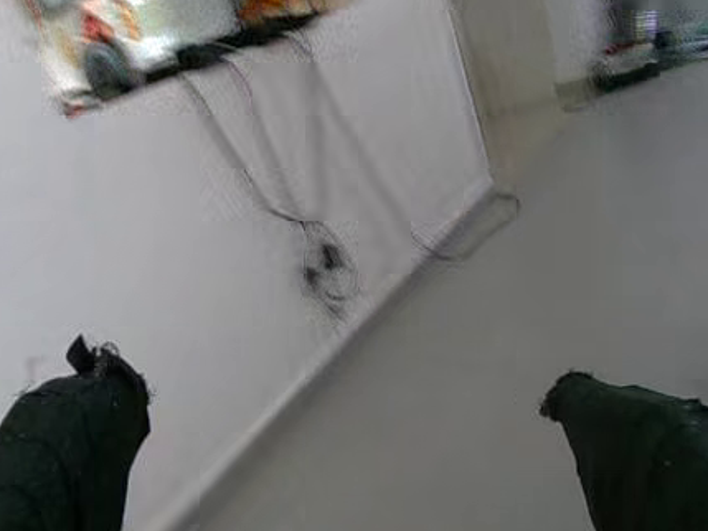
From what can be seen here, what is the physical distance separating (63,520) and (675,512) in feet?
0.223

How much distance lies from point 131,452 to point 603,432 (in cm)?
6.5

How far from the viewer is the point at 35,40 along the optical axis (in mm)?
1050

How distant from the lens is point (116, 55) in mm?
1169

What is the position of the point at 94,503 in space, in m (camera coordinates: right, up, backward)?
(-0.031, -0.029, -0.079)

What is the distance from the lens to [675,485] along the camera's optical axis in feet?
0.257

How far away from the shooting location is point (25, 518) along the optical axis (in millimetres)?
64

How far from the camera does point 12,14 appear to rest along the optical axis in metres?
1.024

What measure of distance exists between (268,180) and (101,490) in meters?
1.341

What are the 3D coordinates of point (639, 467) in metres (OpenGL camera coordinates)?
(0.035, -0.025, -0.084)

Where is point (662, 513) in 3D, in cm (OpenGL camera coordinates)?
(3.6, -2.9, -8.0)

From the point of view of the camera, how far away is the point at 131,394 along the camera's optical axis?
0.096 metres

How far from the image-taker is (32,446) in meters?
0.073

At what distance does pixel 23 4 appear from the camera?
3.409 ft

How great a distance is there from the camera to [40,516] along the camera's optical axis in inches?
2.60
